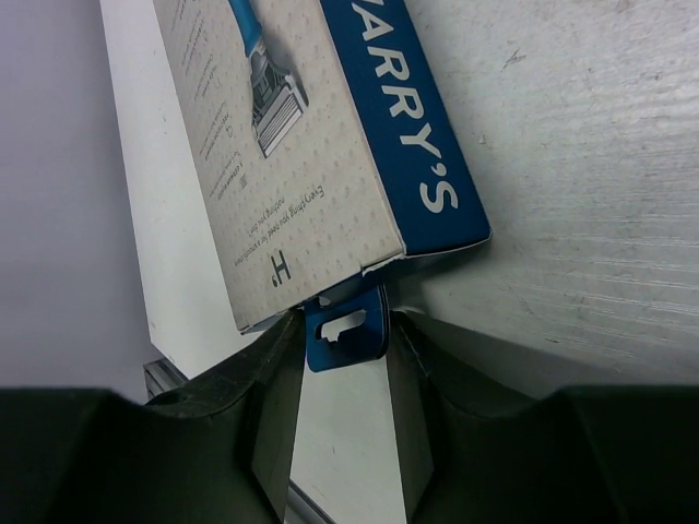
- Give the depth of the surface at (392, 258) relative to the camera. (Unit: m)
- 0.098 meters or so.
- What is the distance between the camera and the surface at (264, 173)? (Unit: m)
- It's roughly 0.139 meters from the lens.
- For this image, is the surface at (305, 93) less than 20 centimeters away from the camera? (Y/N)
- Y
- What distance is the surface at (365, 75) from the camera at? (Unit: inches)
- The surface at (365, 75) sits about 4.2 inches away.
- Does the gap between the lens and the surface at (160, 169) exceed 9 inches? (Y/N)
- Y
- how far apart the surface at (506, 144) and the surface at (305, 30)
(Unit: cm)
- Best guess: 6.0 centimeters.
